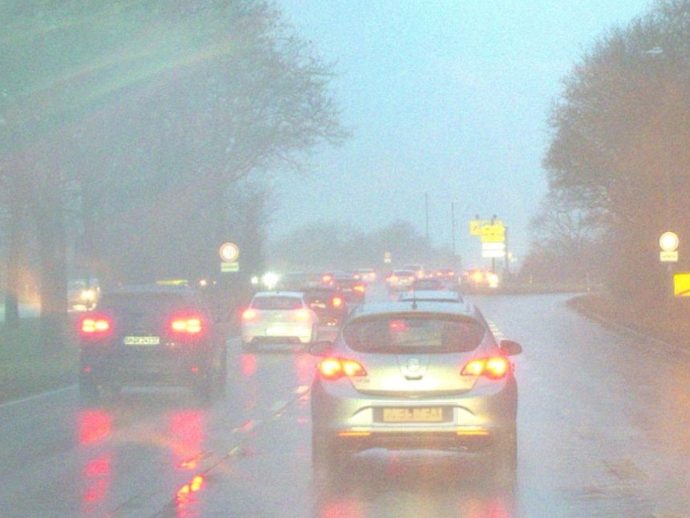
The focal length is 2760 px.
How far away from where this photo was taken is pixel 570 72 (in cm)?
2159

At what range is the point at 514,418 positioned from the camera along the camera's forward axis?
22.5 m

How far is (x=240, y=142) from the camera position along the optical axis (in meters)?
21.7

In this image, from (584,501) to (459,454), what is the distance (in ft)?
4.18

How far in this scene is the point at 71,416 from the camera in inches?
856

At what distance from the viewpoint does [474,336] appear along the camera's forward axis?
21840mm

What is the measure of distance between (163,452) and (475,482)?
2.54m

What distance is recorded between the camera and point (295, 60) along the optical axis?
71.0 ft

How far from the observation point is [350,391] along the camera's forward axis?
74.1ft

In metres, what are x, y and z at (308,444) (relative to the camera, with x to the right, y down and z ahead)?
(-0.28, 1.45, 21.66)

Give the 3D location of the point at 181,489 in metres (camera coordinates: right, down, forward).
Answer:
(-1.28, 1.79, 21.65)

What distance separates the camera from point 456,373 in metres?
22.4

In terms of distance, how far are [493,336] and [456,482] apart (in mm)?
1220

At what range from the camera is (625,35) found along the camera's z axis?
2158 centimetres

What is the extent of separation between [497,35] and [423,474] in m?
3.62

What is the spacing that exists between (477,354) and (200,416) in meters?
2.23

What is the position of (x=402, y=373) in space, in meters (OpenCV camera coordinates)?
(0.46, 0.92, 22.36)

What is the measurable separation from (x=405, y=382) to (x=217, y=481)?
1.87m
